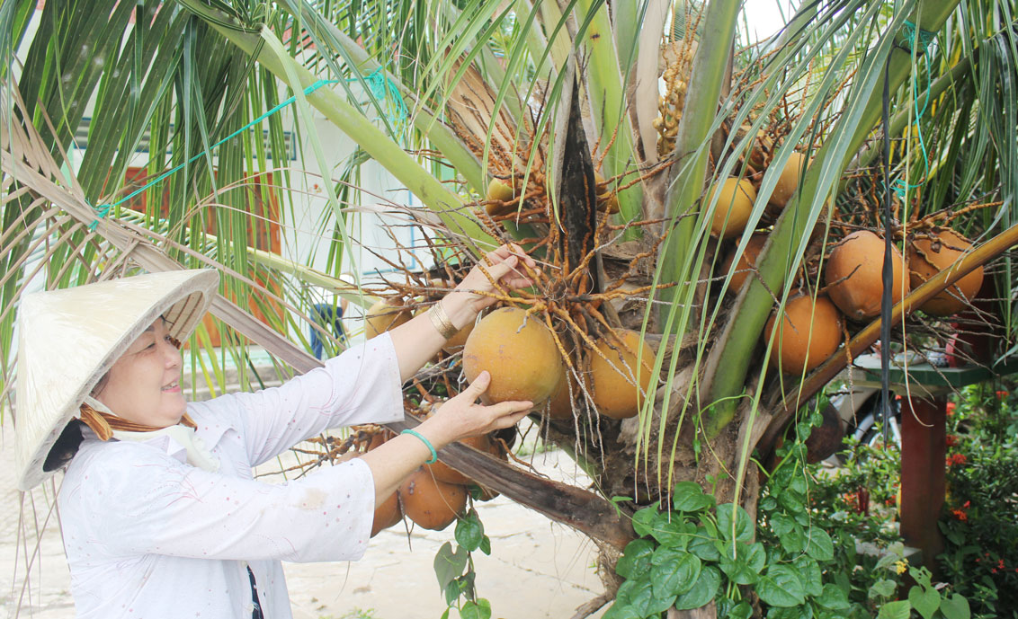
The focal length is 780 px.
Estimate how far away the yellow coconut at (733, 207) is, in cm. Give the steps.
Edge pixels: (743, 179), (725, 238)
Actual size ≈ 11.4 cm
Apparent size = sqrt((743 - 725)^2 + (238 - 179)^2) = 62 px
Depth = focal length * actual size / apparent size = 780 * 11.4 / 62 = 143.4 cm
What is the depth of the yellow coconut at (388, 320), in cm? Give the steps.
Edge pixels: (364, 334), (411, 311)
Actual size ≈ 11.0 cm
Apparent size = sqrt((411 - 364)^2 + (334 - 311)^2) = 52 px
Depth = focal length * actual size / apparent size = 780 * 11.0 / 52 = 165.0 cm
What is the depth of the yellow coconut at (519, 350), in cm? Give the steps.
Edge pixels: (462, 357), (562, 357)
Actual size ≈ 16.0 cm
Apparent size = 562 - 462 = 100 px
Depth = focal length * actual size / apparent size = 780 * 16.0 / 100 = 124.8 cm
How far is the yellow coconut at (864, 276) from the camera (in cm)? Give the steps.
Edge pixels: (847, 235), (899, 301)
Actual size ≈ 15.2 cm
Apparent size = sqrt((899 - 847)^2 + (301 - 235)^2) = 84 px
Depth = focal length * actual size / apparent size = 780 * 15.2 / 84 = 141.1 cm
